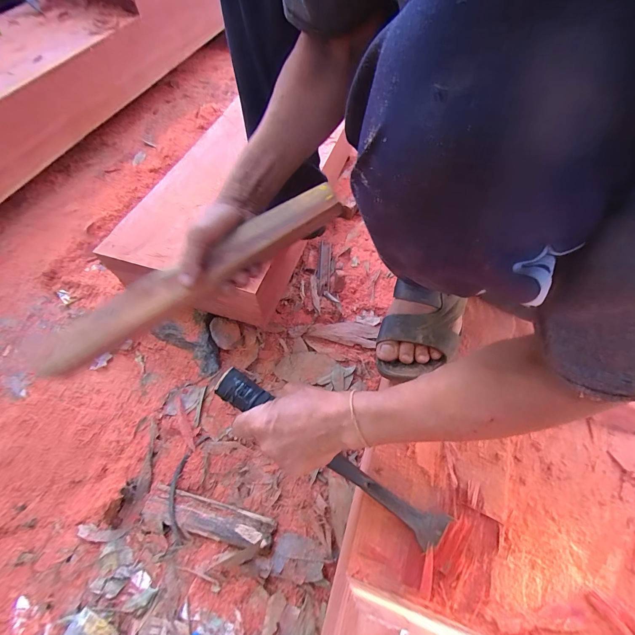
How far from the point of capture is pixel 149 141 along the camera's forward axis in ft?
3.192

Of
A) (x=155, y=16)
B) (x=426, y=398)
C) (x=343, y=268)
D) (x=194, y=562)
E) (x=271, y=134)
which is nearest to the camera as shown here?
(x=426, y=398)

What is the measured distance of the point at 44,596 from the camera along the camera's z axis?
1.587 ft

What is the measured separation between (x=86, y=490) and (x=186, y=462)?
0.171 meters

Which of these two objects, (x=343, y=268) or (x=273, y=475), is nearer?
(x=273, y=475)

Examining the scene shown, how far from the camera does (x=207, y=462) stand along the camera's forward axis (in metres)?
0.599

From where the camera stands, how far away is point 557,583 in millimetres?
325

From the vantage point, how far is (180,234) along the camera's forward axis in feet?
2.123

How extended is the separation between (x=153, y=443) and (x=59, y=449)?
0.161 m

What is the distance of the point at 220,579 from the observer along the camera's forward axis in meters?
0.498

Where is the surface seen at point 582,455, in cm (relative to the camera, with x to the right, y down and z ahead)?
(32.2, 16.8, 38.8)

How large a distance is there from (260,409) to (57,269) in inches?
26.97

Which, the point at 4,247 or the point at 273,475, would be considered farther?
the point at 4,247

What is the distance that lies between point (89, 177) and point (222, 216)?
2.434 feet

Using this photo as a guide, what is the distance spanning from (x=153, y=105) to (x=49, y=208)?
0.522 metres

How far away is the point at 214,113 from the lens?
3.425ft

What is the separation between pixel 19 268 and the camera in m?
0.713

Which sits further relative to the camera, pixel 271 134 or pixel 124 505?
pixel 124 505

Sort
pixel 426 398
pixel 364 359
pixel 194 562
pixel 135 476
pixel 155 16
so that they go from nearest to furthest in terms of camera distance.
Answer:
pixel 426 398, pixel 194 562, pixel 135 476, pixel 364 359, pixel 155 16

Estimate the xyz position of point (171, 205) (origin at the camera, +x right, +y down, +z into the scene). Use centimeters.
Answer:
(-31.0, -23.8, 67.7)

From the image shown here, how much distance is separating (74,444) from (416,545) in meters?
0.606

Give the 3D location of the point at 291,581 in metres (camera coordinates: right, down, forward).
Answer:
(-0.041, 0.411, 0.496)

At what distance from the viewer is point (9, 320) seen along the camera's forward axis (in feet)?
2.217
